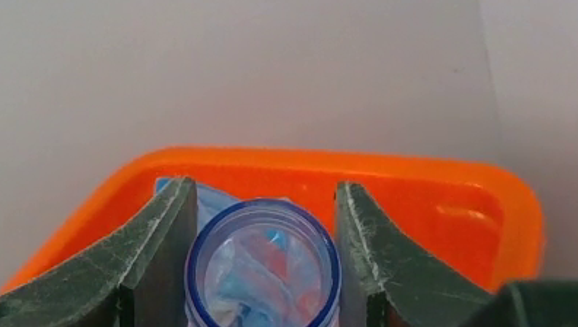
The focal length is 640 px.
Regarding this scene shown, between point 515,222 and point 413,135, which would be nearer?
point 515,222

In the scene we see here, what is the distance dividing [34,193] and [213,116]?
6.40 inches

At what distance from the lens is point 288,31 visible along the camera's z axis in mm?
534

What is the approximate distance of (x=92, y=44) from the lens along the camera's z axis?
489 mm

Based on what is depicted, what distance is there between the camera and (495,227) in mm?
349

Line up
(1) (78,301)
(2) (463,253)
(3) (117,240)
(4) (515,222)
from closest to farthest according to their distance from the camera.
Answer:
(1) (78,301) < (3) (117,240) < (4) (515,222) < (2) (463,253)

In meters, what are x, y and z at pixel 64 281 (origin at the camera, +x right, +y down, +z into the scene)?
(-0.031, 0.016, 0.088)

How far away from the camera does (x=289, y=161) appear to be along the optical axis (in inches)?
16.69

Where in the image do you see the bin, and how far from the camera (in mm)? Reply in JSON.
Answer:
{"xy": [456, 193], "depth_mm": 361}

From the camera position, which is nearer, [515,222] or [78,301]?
[78,301]

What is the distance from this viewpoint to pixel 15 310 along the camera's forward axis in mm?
76

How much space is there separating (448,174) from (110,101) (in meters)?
0.29

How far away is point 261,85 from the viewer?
1.807ft

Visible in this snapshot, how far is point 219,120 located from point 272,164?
0.459 ft

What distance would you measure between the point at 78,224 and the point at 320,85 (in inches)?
9.62

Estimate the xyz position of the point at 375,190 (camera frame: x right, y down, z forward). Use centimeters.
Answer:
(5.4, 1.6, 39.2)

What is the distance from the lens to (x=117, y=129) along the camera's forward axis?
529mm

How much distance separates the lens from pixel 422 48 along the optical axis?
22.91 inches
